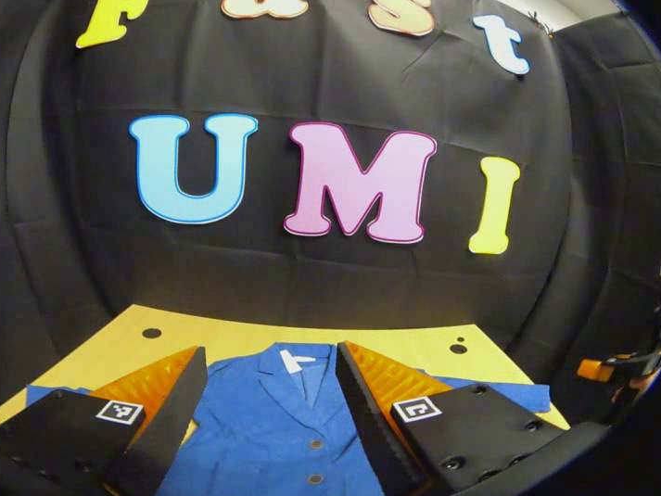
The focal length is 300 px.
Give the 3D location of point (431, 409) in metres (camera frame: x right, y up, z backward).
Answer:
(0.037, -0.061, -0.082)

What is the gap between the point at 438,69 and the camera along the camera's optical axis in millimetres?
614

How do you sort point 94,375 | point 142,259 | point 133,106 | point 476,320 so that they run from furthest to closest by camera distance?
1. point 476,320
2. point 142,259
3. point 133,106
4. point 94,375

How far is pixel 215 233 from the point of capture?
2.384 feet

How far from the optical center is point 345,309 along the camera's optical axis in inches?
33.34

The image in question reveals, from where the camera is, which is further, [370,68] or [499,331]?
[499,331]

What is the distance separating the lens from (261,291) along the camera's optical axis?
0.81m

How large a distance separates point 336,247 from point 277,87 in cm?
48.1

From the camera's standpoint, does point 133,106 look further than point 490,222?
No

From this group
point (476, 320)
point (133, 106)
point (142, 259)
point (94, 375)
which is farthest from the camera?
point (476, 320)

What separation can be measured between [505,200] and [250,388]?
858mm

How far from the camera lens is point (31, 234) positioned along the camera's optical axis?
56.3 cm

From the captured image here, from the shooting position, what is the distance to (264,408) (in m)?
0.51

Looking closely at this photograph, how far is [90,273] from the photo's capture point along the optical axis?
74.9 centimetres

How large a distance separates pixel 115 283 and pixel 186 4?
1.02m

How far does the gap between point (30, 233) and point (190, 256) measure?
22.22 inches

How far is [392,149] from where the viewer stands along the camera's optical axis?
67.6cm

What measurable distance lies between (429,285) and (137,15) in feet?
4.08

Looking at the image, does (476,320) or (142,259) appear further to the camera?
(476,320)

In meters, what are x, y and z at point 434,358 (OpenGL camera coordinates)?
(0.308, -0.353, -0.755)

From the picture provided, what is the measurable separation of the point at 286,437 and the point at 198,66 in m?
0.95

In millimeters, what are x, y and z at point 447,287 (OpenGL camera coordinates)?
(356, -140, -842)

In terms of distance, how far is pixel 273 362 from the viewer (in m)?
0.67
